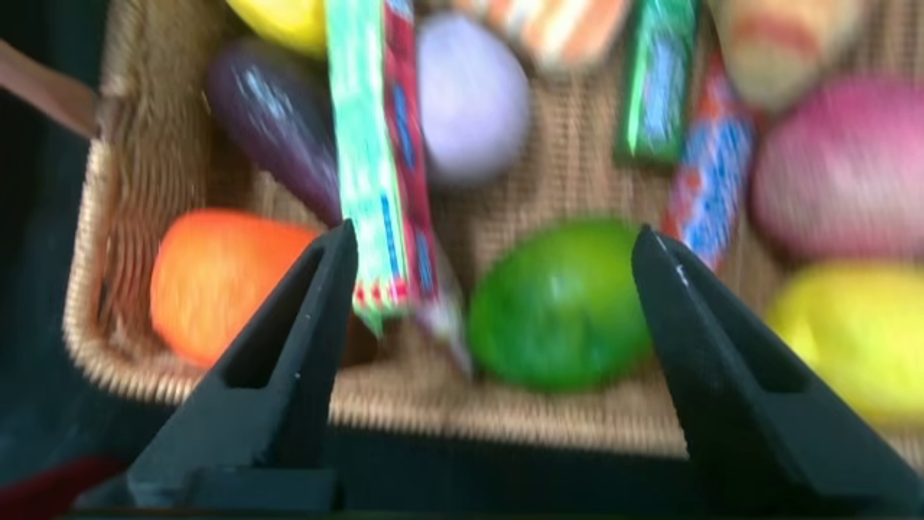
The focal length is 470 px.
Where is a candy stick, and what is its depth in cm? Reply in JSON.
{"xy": [373, 159], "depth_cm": 16.1}
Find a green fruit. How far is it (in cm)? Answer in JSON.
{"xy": [562, 302], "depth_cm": 16.6}
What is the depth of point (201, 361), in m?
0.163
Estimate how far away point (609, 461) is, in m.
0.225
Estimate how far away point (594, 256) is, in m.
0.170
